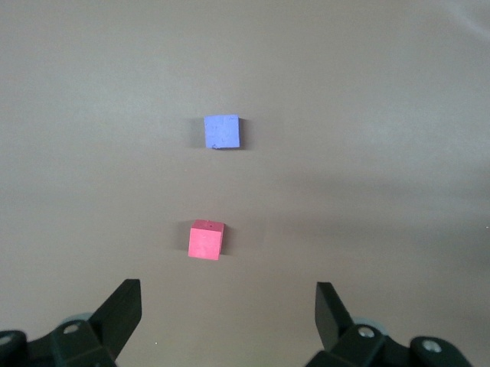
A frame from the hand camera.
Prompt: I'm trying to aim at the purple-blue block — tell me the sideways and up/down shift.
[A] right: 0.04 meters, up: 0.14 meters [B] left: 0.04 meters, down: 0.14 meters [C] left: 0.04 meters, up: 0.14 meters [D] right: 0.04 meters, down: 0.14 meters
Response: C

Prompt: Tell me if the pinkish-red cube is further right than the fingers.
[A] No [B] Yes
Response: A

Prompt: How far away along the pointing direction is the pinkish-red cube from the gripper fingertips?
[A] 0.73 meters [B] 0.41 meters [C] 0.23 meters
Response: B

